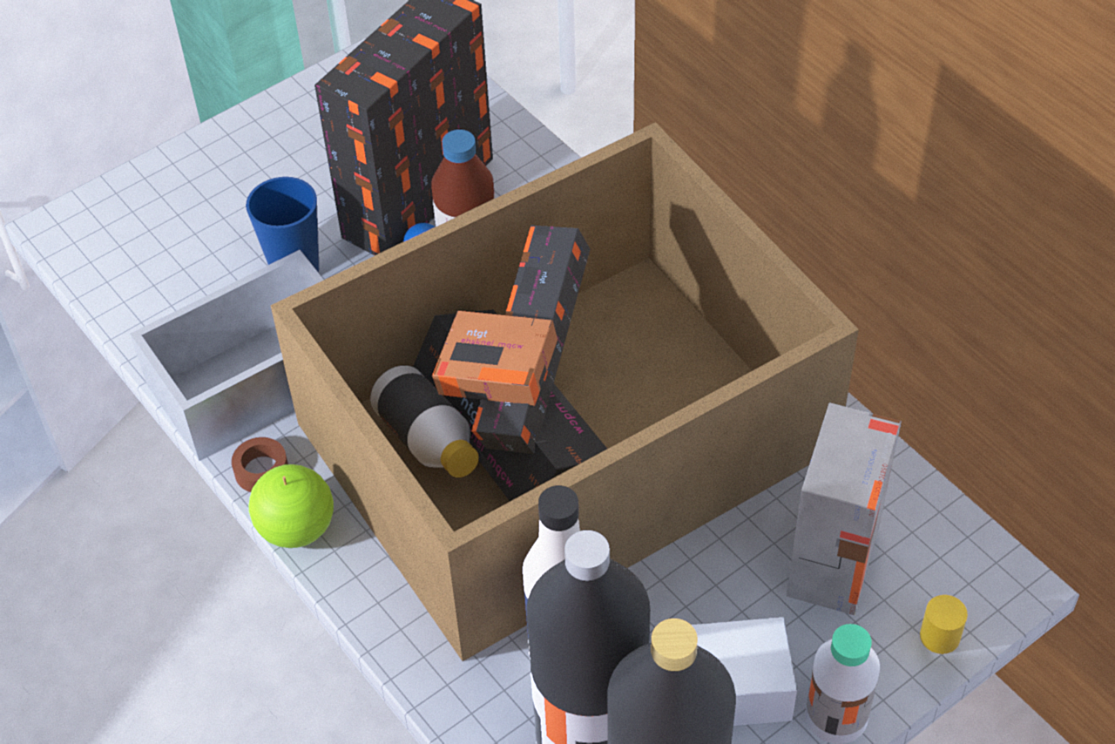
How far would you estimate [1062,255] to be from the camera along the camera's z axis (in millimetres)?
1863

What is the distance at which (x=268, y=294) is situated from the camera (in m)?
1.71

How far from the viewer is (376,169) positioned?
1693 millimetres

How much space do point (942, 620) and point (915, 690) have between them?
6.3 centimetres

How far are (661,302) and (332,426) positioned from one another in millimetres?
378

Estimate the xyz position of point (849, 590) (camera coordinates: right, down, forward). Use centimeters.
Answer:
(24.4, 18.3, 150.4)

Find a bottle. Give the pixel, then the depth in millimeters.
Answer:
(424,421), 1554 millimeters

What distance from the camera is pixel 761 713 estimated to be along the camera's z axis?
4.784 feet

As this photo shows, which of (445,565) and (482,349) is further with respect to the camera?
(482,349)

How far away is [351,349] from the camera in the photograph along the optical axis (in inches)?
63.84

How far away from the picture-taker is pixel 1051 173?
1810mm

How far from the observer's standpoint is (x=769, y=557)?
157.1 centimetres

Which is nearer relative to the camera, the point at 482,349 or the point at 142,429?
the point at 482,349

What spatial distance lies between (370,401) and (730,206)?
0.38 meters

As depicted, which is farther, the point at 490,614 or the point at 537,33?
the point at 537,33

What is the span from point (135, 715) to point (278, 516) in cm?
100.3

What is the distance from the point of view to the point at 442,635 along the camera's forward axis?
5.022ft

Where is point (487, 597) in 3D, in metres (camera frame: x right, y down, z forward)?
(-0.057, 0.183, 1.463)
